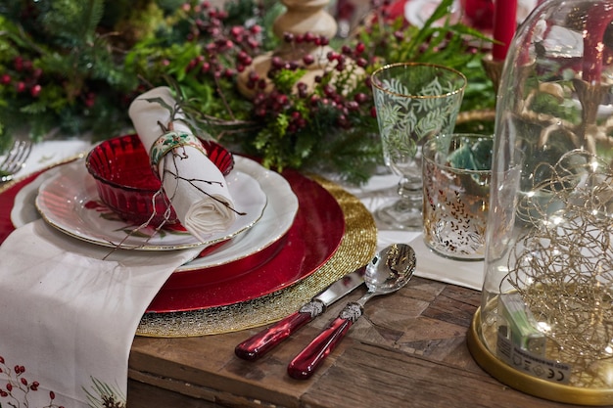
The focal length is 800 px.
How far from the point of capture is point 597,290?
2.44 feet

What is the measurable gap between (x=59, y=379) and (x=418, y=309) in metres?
0.35

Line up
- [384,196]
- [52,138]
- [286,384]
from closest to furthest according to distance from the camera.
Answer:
[286,384], [384,196], [52,138]

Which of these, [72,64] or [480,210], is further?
[72,64]

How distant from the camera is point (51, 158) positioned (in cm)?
117

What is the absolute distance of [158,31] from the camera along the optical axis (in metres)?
1.46

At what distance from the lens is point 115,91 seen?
4.35 feet

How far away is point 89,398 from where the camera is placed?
0.75m

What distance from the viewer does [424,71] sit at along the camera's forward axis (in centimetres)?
103

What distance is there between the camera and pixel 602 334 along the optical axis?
718 millimetres

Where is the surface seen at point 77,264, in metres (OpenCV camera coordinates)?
(-0.23, 0.06, 0.81)

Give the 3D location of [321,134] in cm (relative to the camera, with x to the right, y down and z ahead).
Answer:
(2, -10, 112)

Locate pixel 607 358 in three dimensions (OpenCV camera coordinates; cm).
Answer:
(26, 13, 69)

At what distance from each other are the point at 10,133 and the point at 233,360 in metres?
0.66

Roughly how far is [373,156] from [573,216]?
389mm

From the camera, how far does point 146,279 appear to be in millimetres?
785

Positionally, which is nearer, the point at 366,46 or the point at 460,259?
the point at 460,259

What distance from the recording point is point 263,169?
39.4 inches

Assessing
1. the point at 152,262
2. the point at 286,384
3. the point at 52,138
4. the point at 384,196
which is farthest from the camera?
the point at 52,138

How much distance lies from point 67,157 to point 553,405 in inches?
31.1

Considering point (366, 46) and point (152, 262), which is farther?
point (366, 46)

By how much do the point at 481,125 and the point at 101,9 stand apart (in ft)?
2.06

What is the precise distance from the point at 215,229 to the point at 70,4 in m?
0.65
